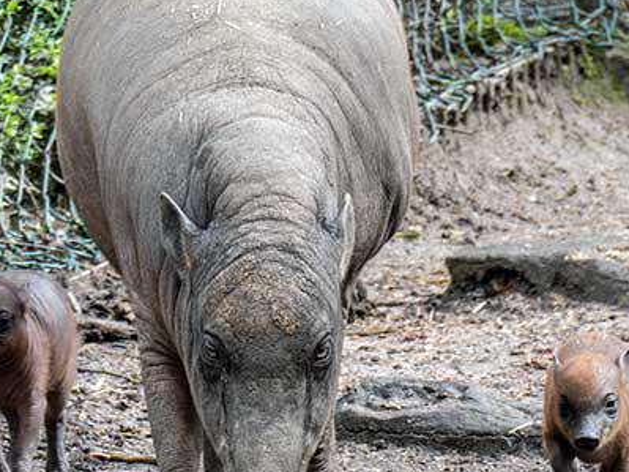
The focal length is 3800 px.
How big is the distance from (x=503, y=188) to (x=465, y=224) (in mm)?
917

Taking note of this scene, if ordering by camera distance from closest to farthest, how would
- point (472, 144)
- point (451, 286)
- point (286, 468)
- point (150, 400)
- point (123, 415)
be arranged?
point (286, 468) → point (150, 400) → point (123, 415) → point (451, 286) → point (472, 144)

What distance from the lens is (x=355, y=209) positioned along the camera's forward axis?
1111 centimetres

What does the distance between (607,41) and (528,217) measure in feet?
10.3

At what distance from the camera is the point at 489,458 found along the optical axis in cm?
1428

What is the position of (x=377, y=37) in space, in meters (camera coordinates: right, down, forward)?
(0.20, -0.62, 11.88)

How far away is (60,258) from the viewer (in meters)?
18.3

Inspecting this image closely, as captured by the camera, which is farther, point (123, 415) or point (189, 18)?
point (123, 415)

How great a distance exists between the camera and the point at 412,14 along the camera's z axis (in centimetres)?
2298

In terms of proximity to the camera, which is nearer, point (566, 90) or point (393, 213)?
point (393, 213)

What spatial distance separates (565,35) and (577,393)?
1296 centimetres

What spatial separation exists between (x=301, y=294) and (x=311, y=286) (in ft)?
0.28

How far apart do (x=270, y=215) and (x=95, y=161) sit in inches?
109

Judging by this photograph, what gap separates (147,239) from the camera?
10.4m

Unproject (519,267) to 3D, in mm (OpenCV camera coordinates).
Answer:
(1008, 155, 18711)

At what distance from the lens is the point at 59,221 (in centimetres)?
1909

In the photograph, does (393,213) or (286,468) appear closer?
(286,468)

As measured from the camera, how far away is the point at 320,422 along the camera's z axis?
31.4 ft

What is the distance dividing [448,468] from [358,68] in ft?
9.96

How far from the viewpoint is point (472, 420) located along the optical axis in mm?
14487

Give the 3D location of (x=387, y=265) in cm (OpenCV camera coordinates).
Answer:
(39, 16, 2058)

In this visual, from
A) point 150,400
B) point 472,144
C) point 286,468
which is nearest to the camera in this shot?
point 286,468

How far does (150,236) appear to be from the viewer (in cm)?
1036
